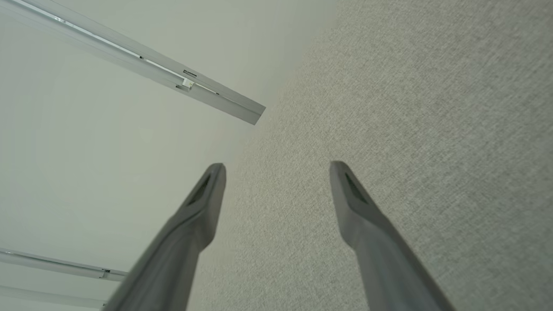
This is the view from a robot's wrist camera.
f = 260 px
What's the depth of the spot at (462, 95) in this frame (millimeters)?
Roughly 153 millimeters from the viewpoint.

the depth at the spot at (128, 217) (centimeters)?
Depth: 98.9 centimeters.

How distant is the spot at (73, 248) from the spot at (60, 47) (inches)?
~34.0 inches

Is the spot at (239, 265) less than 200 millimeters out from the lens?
No

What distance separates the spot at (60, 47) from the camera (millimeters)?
Close to 607 millimeters.

